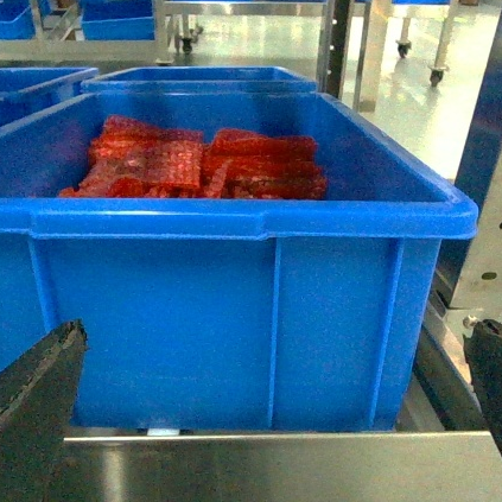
The gap between the jaw tips and the blue bin at (230, 312) is about 0.18 metres.
